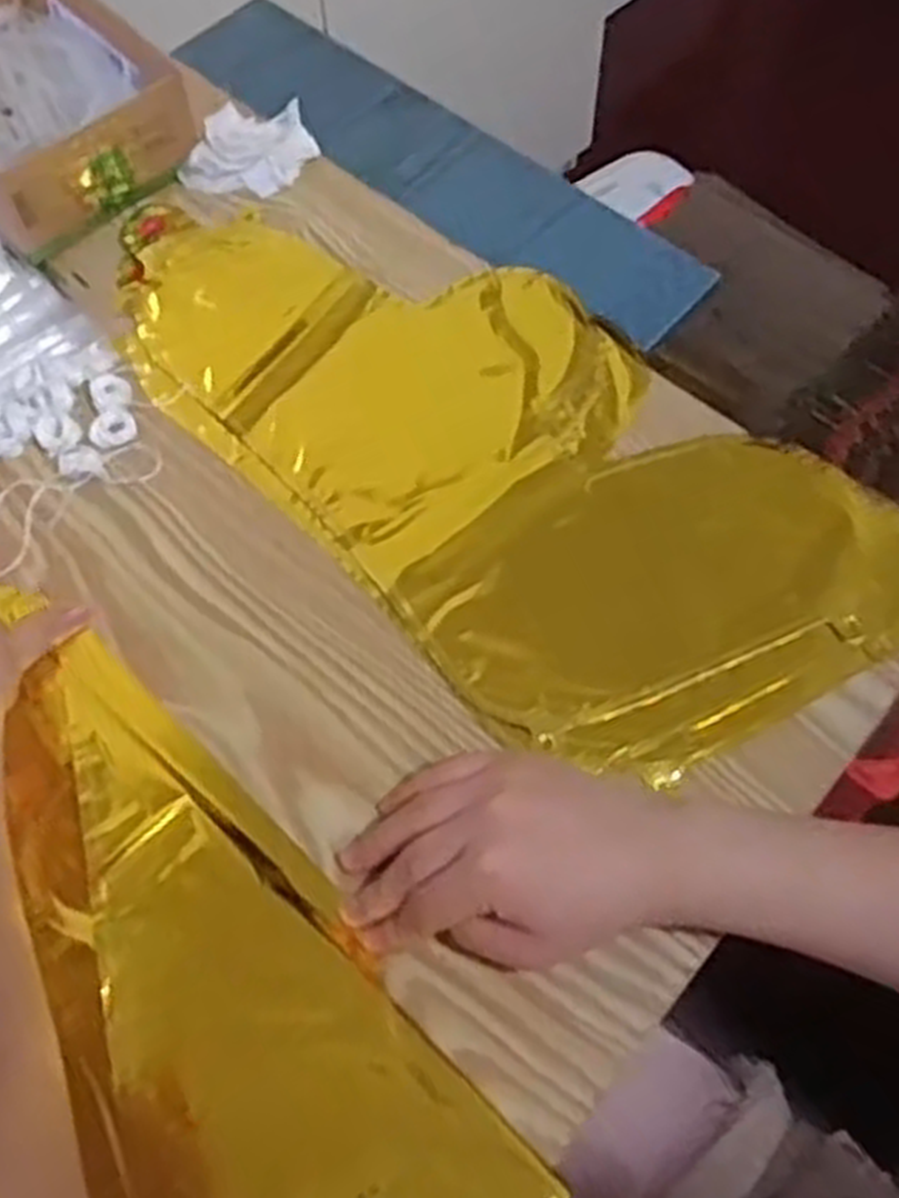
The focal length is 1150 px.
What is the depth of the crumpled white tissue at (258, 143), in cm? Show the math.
Opposite edges: (188, 156), (321, 156)
Real span ~ 8.0 cm
Apparent span = 321 - 188 = 133 px
Depth = focal length * real span / apparent span = 1150 * 8.0 / 133 = 69.2 cm
